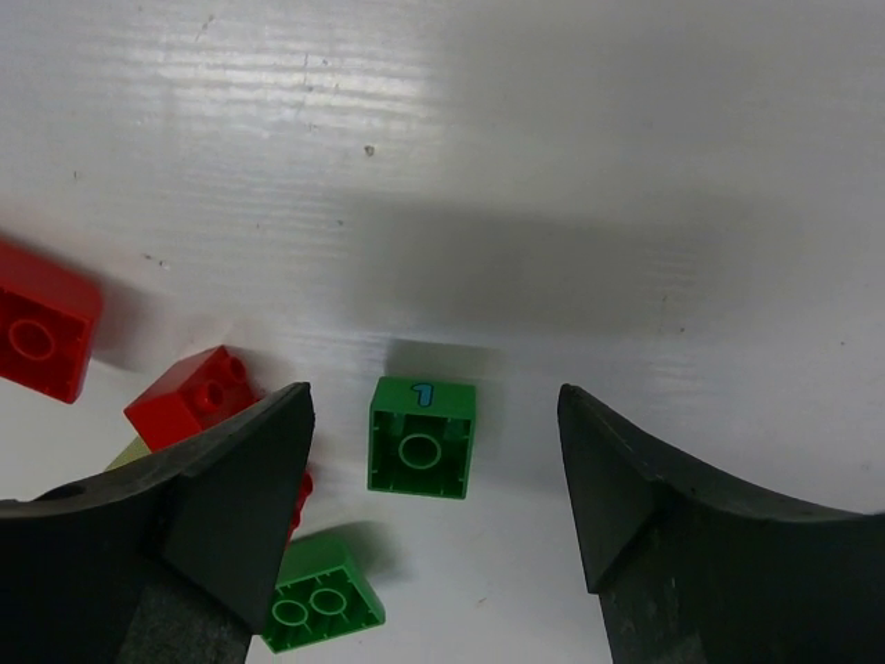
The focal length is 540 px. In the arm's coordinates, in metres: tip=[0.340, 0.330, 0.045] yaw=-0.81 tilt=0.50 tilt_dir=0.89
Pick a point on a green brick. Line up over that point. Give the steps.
Green brick: at (422, 421)
Where the gripper would land: (443, 353)
Error right in the picture: about -0.005 m
Error up in the picture: about -0.016 m
Picture right, in the arm's axes = (cos(yaw), sin(yaw)) = (cos(-0.81), sin(-0.81)) = (0.689, -0.724)
Picture up, in the arm's axes = (-sin(yaw), cos(yaw)) = (0.724, 0.689)
Move = error right * picture right + error up * picture up = -0.005 * (0.689, -0.724) + (-0.016) * (0.724, 0.689) = (-0.015, -0.007) m
New position = tip + move = (0.340, 0.330) + (-0.015, -0.007) = (0.325, 0.323) m
Length of the move = sqrt((-0.015)^2 + (-0.007)^2) = 0.017 m
Already lined up (within 0.02 m)? 0.017 < 0.02, so yes
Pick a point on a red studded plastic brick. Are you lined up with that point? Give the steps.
Red studded plastic brick: at (50, 305)
Where the gripper would land: (443, 353)
Error right in the picture: about -0.107 m
Error up in the picture: about 0.024 m
Picture right, in the arm's axes = (cos(yaw), sin(yaw)) = (cos(-0.81), sin(-0.81)) = (0.689, -0.724)
Picture up, in the arm's axes = (-sin(yaw), cos(yaw)) = (0.724, 0.689)
Move = error right * picture right + error up * picture up = -0.107 * (0.689, -0.724) + 0.024 * (0.724, 0.689) = (-0.056, 0.094) m
New position = tip + move = (0.340, 0.330) + (-0.056, 0.094) = (0.284, 0.424) m
Length of the move = sqrt((-0.056)^2 + 0.094^2) = 0.109 m
Lined up (within 0.02 m)? 0.109 >= 0.02, so no
